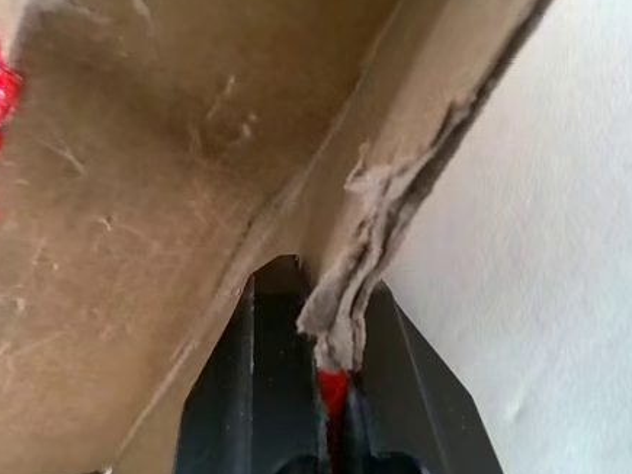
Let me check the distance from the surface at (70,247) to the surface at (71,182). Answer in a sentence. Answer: The surface at (70,247) and the surface at (71,182) are 1.2 cm apart.
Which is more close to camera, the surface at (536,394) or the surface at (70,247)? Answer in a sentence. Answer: Of the surface at (536,394) and the surface at (70,247), the shallower in depth is the surface at (70,247).
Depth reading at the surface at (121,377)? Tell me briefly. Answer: The surface at (121,377) sits 11.6 cm from the camera.
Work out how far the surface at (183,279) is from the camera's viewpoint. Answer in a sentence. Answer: In camera coordinates, the surface at (183,279) has a depth of 10.3 cm.
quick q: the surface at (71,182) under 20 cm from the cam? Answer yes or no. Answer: yes
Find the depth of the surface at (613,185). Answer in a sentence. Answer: The surface at (613,185) has a depth from the camera of 10.2 cm.
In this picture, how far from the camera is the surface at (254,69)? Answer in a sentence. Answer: The distance between the lens and the surface at (254,69) is 7.8 cm.
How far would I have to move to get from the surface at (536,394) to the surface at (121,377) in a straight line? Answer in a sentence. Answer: Measured in 3D, the distance from the surface at (536,394) to the surface at (121,377) is 8.0 cm.
